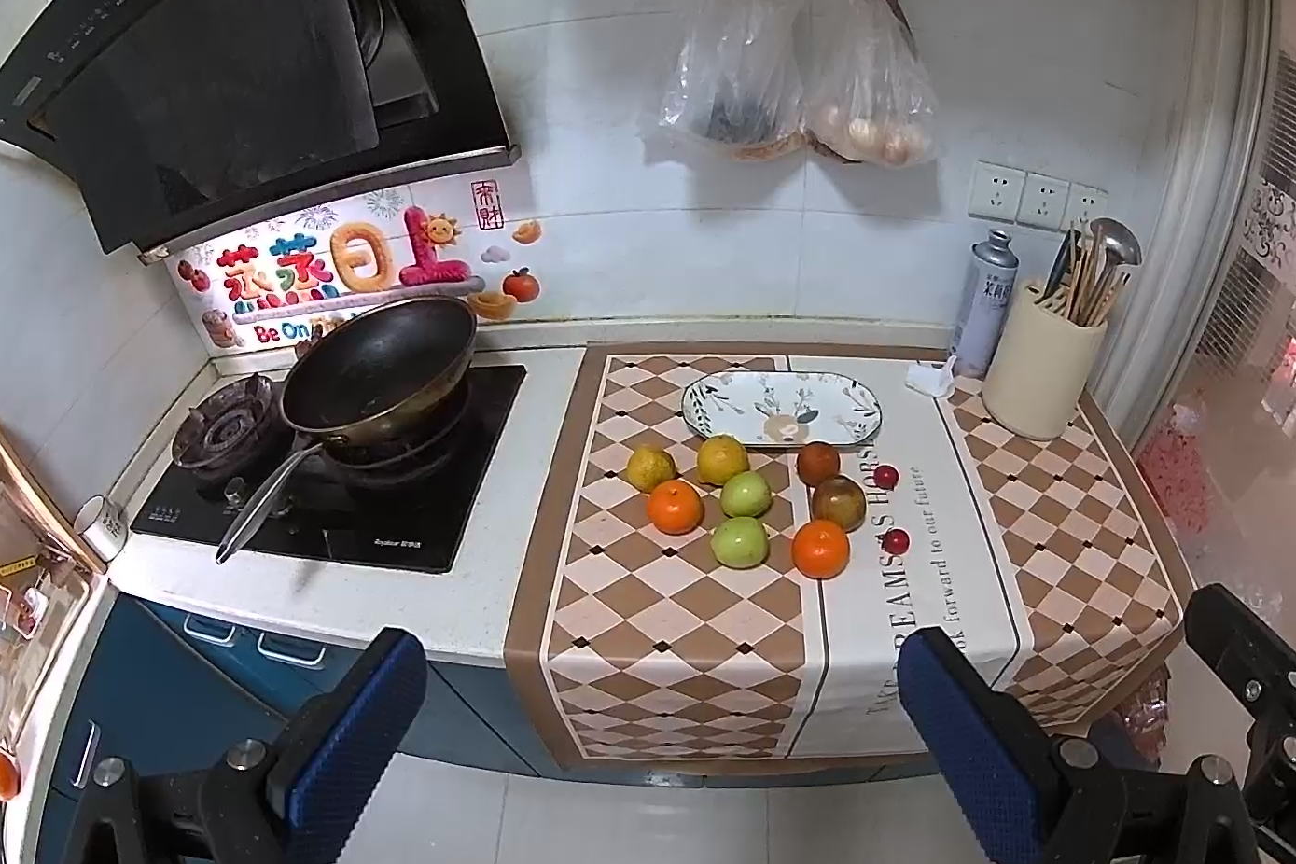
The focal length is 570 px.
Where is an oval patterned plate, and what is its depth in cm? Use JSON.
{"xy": [756, 407], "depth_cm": 81.1}
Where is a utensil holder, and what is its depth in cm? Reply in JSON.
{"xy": [1040, 365], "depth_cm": 66.4}
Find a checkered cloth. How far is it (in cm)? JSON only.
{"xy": [667, 651], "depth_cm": 55.9}
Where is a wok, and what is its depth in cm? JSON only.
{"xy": [377, 373], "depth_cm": 81.2}
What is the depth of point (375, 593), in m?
0.62
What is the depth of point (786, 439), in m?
0.76
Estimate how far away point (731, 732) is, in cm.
65.0
